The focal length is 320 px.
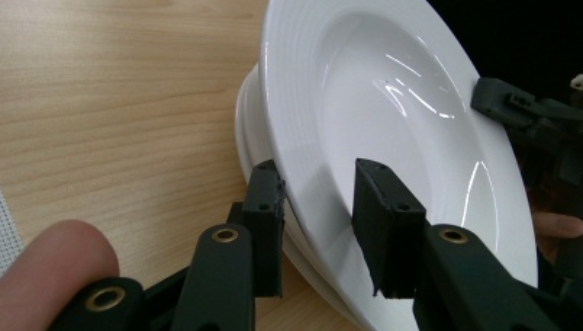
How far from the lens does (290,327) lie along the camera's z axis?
0.494ft

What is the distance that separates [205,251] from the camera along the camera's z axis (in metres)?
0.063

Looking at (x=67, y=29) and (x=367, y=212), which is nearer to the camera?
(x=367, y=212)

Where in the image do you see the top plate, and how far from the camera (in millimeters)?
[390, 102], 202 millimeters

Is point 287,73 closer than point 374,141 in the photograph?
Yes

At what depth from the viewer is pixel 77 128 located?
0.487ft

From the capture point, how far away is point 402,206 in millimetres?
74

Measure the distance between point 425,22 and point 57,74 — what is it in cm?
21.5

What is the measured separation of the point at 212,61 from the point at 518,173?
0.758 feet

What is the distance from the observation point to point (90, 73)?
0.557ft

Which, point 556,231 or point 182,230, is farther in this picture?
point 556,231

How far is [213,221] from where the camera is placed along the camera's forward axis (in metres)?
0.160

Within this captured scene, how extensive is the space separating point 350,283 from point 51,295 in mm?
70

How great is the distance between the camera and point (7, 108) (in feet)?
0.449

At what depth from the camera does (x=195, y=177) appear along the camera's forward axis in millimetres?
169

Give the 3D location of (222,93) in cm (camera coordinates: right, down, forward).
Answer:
(-4.8, -5.0, 21.9)

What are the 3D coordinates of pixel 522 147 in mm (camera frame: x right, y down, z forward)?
(175, -14, 236)

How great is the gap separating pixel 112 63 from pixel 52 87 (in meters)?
0.038
